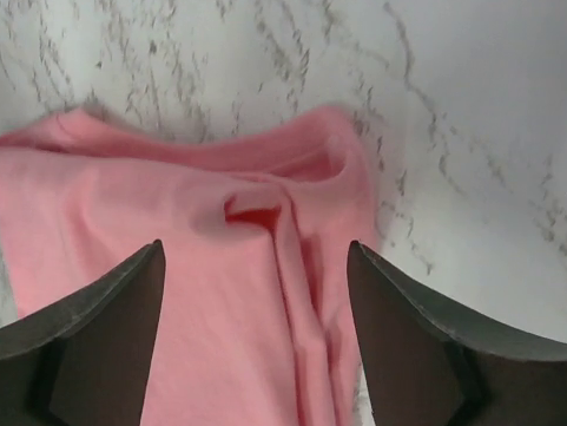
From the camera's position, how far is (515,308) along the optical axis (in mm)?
168

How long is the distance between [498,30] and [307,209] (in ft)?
0.293

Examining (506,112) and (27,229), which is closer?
(506,112)

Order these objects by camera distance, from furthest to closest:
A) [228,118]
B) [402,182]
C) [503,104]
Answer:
[228,118] > [402,182] > [503,104]

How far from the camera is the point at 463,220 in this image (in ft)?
0.546

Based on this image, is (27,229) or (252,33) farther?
(27,229)

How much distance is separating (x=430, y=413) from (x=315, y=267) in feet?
0.391

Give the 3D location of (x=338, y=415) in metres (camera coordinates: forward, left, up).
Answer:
(0.217, -0.025, -0.093)

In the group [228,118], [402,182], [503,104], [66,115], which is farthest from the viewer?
[66,115]

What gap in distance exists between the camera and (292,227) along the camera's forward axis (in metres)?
0.191

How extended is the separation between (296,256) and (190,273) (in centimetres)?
4.7

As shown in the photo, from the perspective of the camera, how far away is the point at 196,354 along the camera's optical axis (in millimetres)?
220

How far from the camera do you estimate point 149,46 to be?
20.6 centimetres

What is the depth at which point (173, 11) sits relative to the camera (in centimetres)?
19.5

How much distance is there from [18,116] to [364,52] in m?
0.215

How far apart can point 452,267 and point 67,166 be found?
17.9 cm

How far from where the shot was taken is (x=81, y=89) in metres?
0.235

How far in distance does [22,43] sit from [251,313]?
196 millimetres

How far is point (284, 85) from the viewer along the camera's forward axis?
0.597ft

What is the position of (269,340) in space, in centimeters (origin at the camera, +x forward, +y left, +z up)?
(20.3, 0.6, -5.5)

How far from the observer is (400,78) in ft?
0.529

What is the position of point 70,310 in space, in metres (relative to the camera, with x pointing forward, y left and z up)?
(0.091, 0.043, -0.020)

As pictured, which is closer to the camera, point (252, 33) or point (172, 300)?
point (252, 33)
